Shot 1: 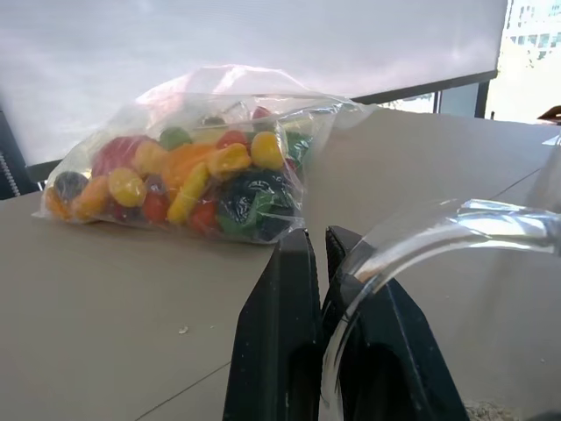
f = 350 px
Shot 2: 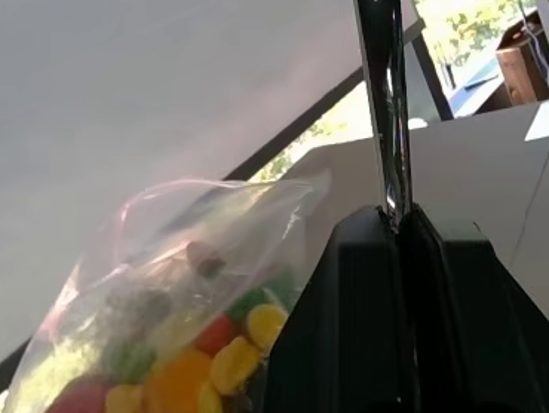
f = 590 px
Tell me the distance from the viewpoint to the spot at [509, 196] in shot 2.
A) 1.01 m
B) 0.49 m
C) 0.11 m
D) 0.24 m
B)
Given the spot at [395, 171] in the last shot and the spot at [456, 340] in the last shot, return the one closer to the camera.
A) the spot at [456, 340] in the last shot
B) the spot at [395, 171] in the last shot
A)
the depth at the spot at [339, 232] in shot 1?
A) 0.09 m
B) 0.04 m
A)
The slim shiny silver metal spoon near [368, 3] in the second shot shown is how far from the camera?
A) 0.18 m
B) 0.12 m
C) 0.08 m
C)
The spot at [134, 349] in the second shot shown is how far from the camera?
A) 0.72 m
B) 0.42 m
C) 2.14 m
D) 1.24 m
B)
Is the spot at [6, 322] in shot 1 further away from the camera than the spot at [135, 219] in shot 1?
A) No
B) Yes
A)
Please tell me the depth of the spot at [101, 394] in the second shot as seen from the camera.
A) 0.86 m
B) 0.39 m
B)
